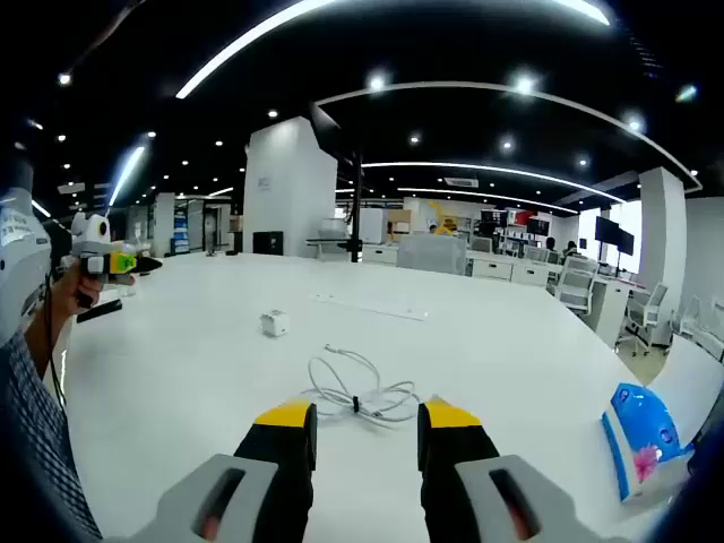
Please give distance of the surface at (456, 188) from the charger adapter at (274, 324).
Approx. 19.2 ft
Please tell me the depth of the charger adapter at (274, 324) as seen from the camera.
Approx. 1.2 ft
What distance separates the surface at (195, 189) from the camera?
Approx. 16.4 ft
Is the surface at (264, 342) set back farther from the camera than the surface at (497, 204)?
No
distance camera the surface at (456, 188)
Approx. 17.0 ft
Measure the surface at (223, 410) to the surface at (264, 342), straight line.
Approx. 0.5 ft
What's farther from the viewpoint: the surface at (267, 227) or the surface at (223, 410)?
The surface at (267, 227)
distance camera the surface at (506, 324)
Approx. 1.5 ft
